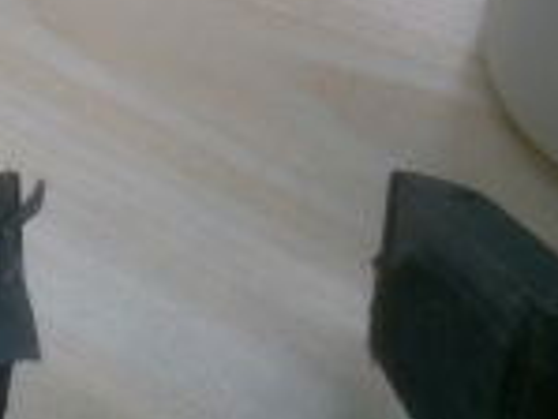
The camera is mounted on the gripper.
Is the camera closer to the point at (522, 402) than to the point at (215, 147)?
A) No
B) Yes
B) Yes
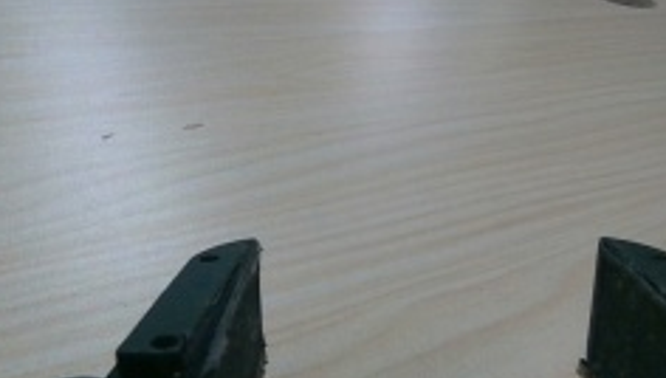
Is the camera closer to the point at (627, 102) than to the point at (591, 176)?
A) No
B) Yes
A) No
